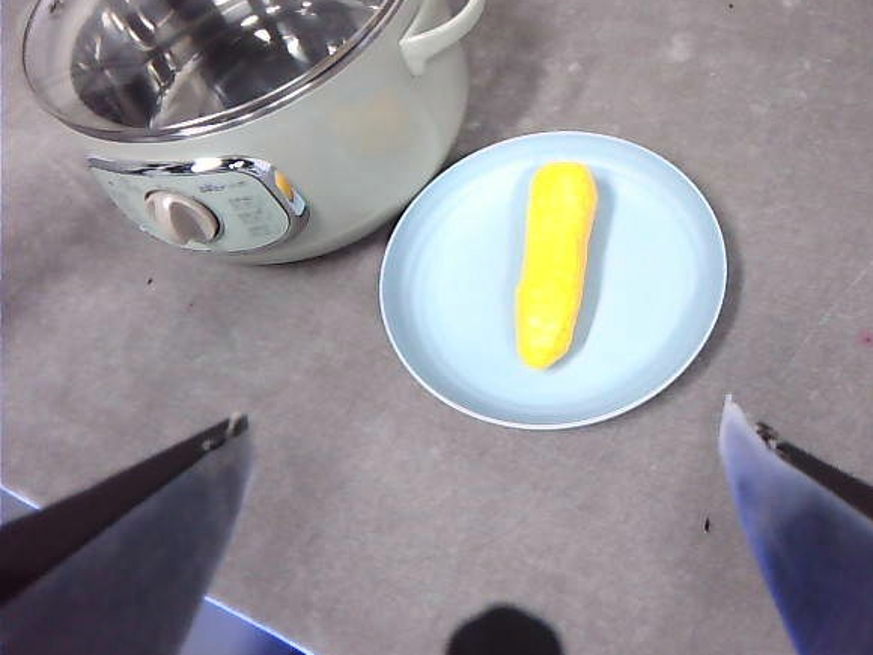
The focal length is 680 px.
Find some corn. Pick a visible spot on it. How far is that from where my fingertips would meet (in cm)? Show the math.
Where the fingertips would meet: at (492, 432), depth ≈ 13.4 cm
Corn: at (554, 262), depth ≈ 37.5 cm
Forward = object depth - fingertip depth = 37.5 - 13.4 = 24.1 cm
Right of the fingertips ≈ 3.4 cm
Down from the fingertips ≈ -4.8 cm
Total distance = √(forward² + right² + down²) = √(24.1² + 3.4² + (-4.8)²) = 24.8 cm
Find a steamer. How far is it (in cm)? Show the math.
Position in the image: (301, 124)
Edge pixels: (38, 103), (465, 103)
Apparent size = 465 - 38 = 427 px
Real size ≈ 24.0 cm
Distance from the camera = focal length · real size / apparent size = 680 · 24.0 / 427 = 38.2 cm
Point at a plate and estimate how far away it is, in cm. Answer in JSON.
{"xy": [663, 268], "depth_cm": 39.7}
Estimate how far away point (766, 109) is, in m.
0.44
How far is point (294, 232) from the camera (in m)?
0.39
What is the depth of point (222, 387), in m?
0.42
